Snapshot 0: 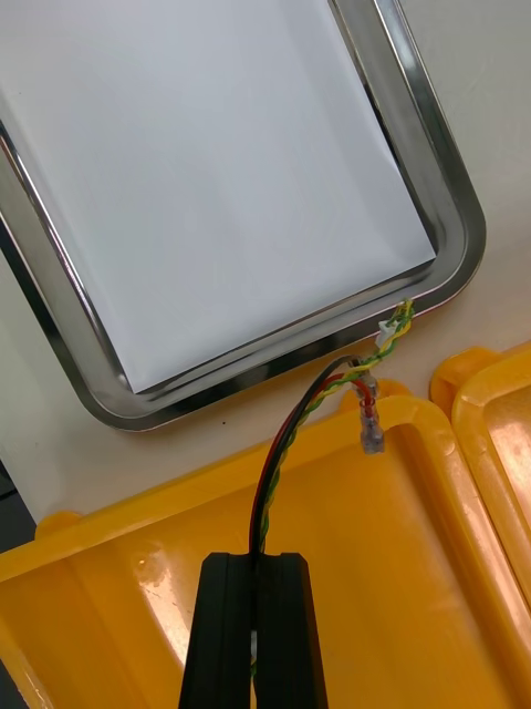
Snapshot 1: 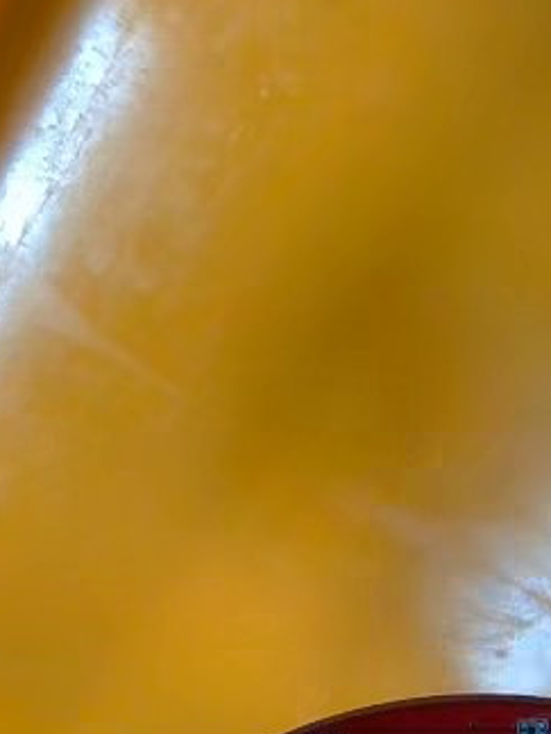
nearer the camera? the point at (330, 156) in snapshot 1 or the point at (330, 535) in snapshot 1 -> the point at (330, 156) in snapshot 1
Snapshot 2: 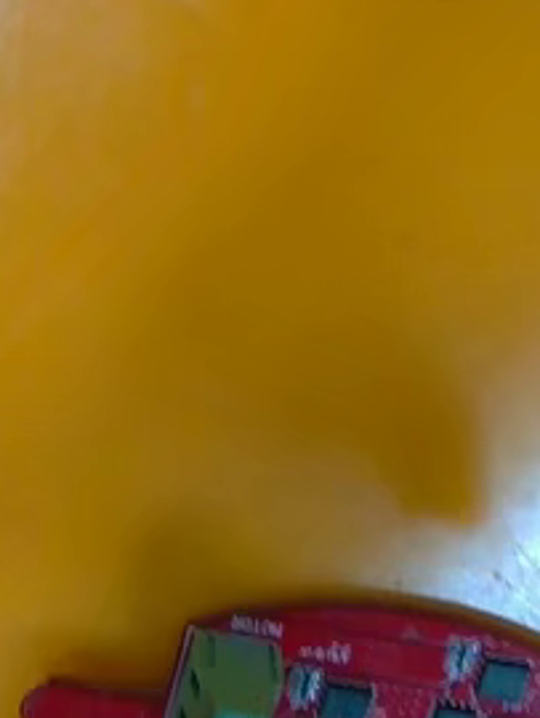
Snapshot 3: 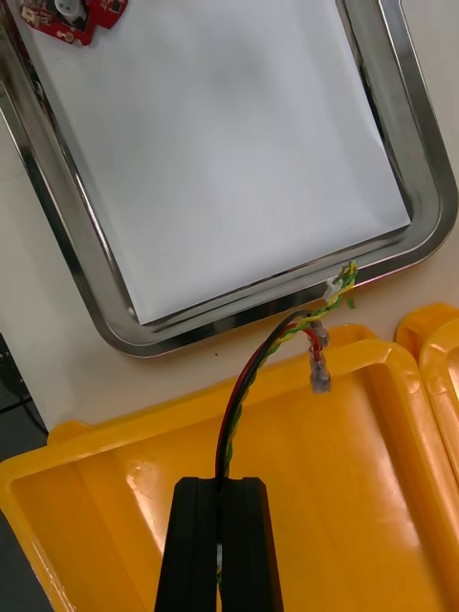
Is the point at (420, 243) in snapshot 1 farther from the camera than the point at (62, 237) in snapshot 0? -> no
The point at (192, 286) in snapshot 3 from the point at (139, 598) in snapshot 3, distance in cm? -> about 30.3 centimeters
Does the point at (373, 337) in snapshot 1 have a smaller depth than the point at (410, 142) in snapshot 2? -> no
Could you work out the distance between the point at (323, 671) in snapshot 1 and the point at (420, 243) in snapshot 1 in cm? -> about 9.7 centimeters
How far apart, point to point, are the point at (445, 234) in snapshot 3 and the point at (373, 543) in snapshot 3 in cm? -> about 25.6 centimeters
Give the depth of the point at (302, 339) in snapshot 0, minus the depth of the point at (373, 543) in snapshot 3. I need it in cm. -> -5.2 centimeters
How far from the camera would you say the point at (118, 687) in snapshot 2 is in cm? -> about 13.0 centimeters
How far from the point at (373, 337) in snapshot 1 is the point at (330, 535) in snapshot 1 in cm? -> about 4.3 centimeters
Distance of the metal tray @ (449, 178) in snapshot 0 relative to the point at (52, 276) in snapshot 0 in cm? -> about 24.0 centimeters
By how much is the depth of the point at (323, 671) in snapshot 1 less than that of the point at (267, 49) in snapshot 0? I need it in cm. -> 6.0 centimeters
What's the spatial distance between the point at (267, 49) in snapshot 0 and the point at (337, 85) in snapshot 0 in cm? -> about 4.7 centimeters
